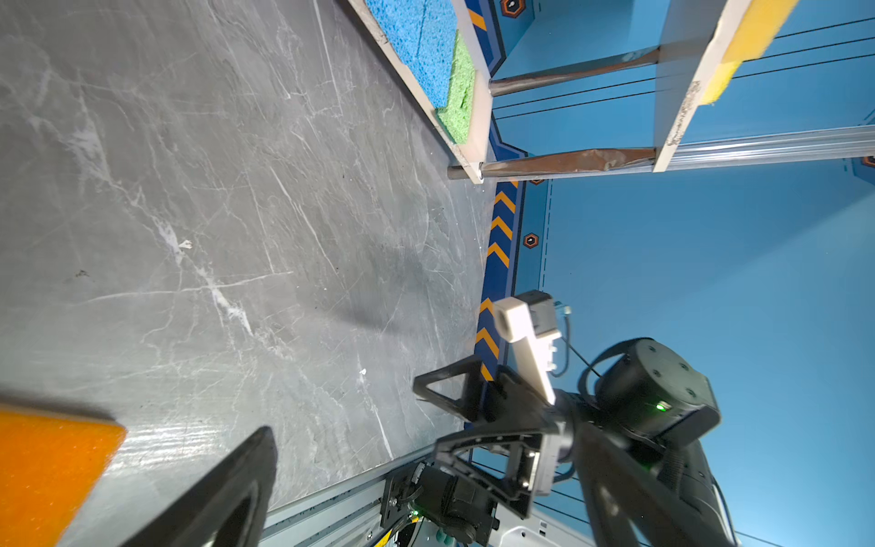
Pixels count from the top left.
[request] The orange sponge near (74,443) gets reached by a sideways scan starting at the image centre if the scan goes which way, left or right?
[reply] left
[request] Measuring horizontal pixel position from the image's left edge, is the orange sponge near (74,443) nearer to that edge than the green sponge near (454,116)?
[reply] yes
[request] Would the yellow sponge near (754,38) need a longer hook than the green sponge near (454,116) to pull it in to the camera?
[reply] no
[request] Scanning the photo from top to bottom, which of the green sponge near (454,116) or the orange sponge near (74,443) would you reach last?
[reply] the orange sponge
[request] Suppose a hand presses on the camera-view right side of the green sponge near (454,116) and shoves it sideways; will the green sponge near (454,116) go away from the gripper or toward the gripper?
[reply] toward the gripper
